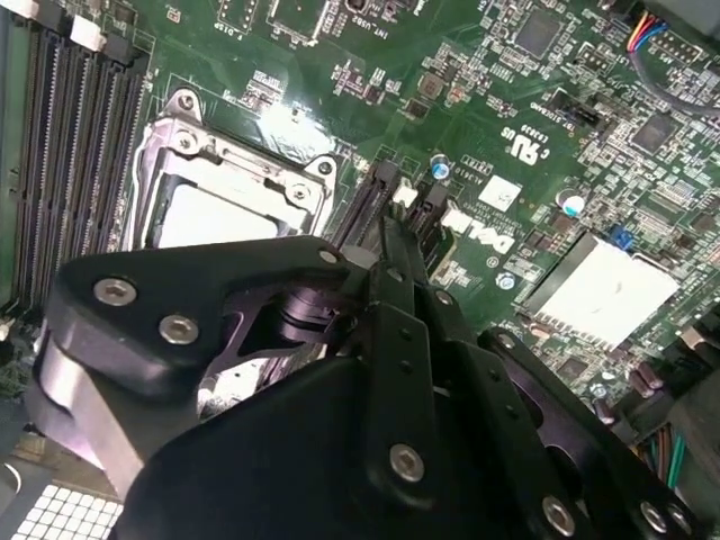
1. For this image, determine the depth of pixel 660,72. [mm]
151mm.
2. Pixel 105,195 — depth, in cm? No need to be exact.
18cm.
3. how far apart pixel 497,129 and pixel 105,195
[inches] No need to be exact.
6in.
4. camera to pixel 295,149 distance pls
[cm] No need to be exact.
17cm.
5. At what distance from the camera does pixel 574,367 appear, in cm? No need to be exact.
22cm.
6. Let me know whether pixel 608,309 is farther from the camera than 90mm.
Yes.
